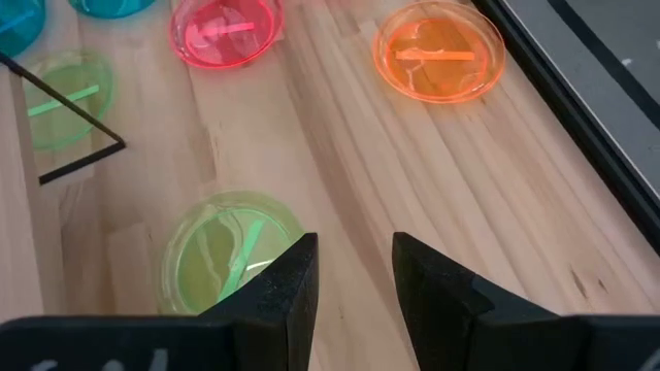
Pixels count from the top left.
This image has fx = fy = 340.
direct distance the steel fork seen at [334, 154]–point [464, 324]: Not in the image
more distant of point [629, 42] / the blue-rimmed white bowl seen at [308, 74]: Not in frame
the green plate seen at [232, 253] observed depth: 35.2cm
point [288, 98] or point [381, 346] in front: Point [381, 346]
